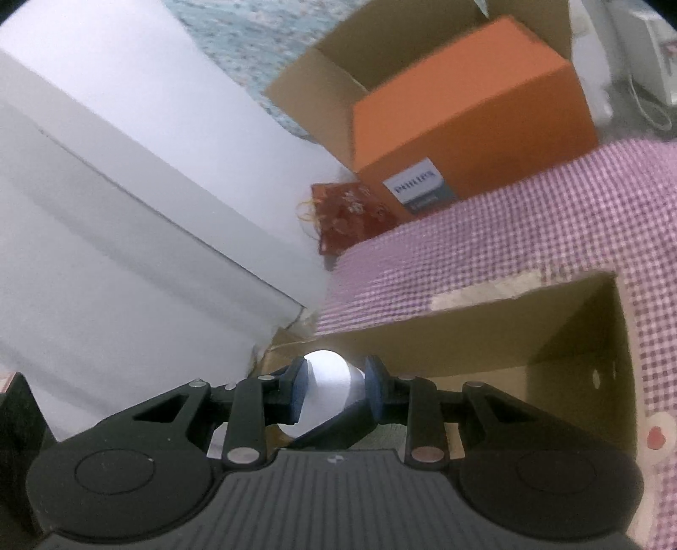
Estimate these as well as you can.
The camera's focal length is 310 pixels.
Is the spot at pixel (272,86) at less than 600 mm from the camera? -> yes
Is the spot at pixel (396,152) at less than 220 mm from the camera? -> no
Is the spot at pixel (410,149) at less than 200 mm from the camera? -> no
Is the spot at pixel (237,350) at less than 630 mm from the camera? -> no
Is the spot at pixel (356,298) at less than 700 mm from the camera? -> yes
Is the spot at pixel (293,169) at less than 1600 mm from the camera? -> yes
Checking: how far is the spot at pixel (237,350) from the spot at pixel (356,298)? -> approximately 922 mm
What is the depth value of the spot at pixel (188,162)? -> approximately 822 mm
